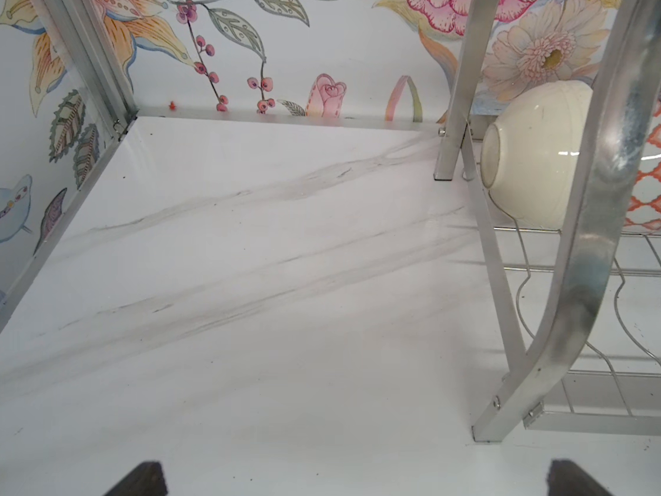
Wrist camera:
Prompt: In the camera image, which side of the hand is the orange-patterned bowl near column 654, row 179 on: right or left?
Response: right

Prompt: Horizontally in the photo, is the path from the cream bowl near column 531, row 156 to the orange-patterned bowl near column 654, row 179 to the right or to the left?
Response: right

Prompt: Can you tell me whether moving the gripper 50 centimetres forward would bring its fingertips beyond the orange-patterned bowl near column 654, row 179? Reply YES or NO.
Response: YES

